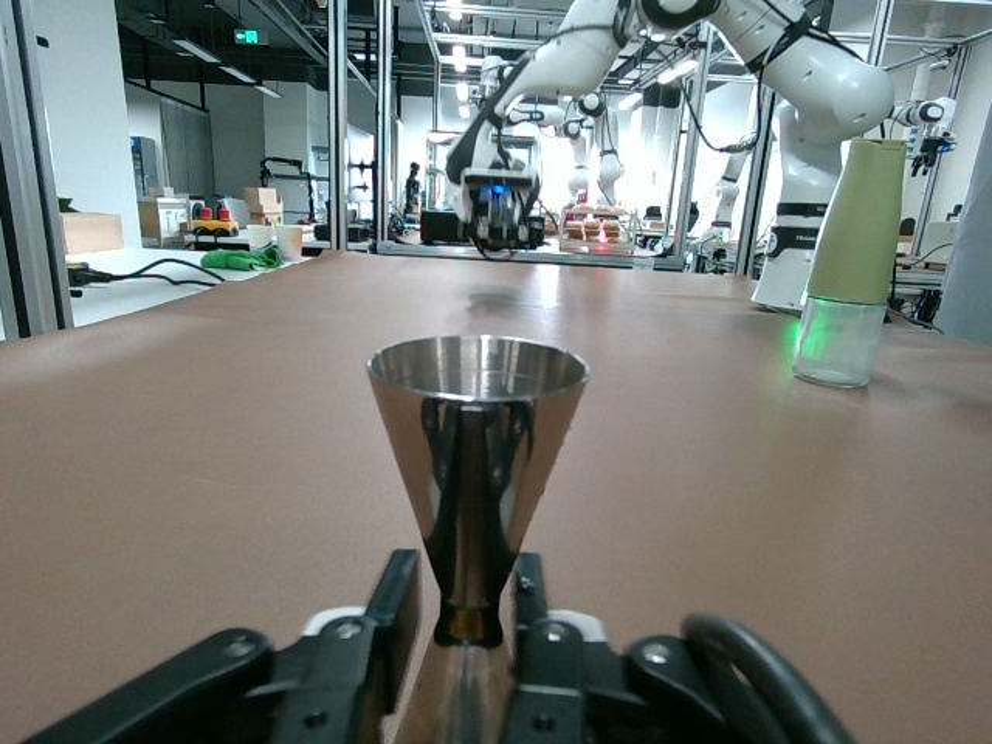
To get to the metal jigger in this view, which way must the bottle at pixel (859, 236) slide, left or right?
left
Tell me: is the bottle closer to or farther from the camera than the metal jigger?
farther
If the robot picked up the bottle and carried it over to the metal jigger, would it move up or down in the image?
down
